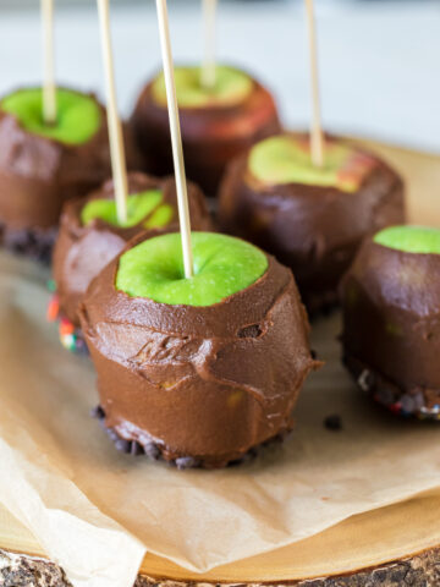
In the real world, how wide is the chocolate covered apple at x=197, y=347? Give it in centimetres. Tell me briefly.
Answer: Something like 8.3 cm.
Checking: how far is the chocolate covered apple at x=197, y=347 from my camera right now? Give it in centimetres. Tell me briefly.
Answer: Roughly 45.2 cm from the viewpoint.
